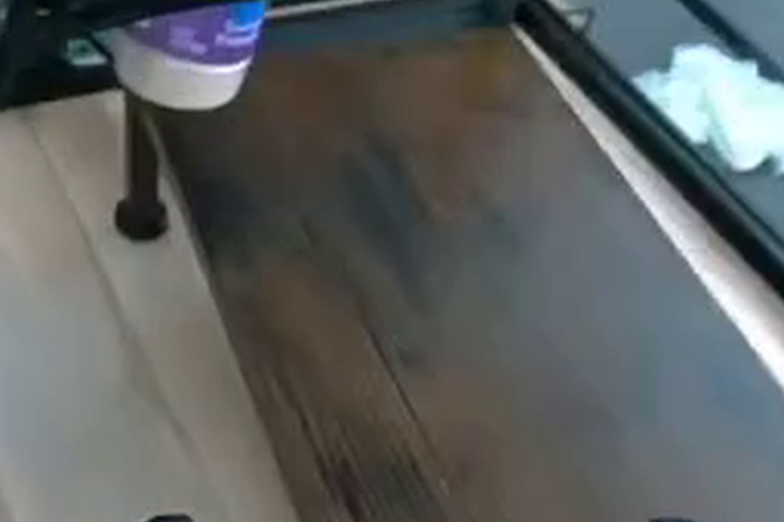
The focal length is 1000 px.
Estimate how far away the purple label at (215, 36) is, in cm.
36.5
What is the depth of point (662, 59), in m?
2.186
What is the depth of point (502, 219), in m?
0.433
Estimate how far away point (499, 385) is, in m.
0.375
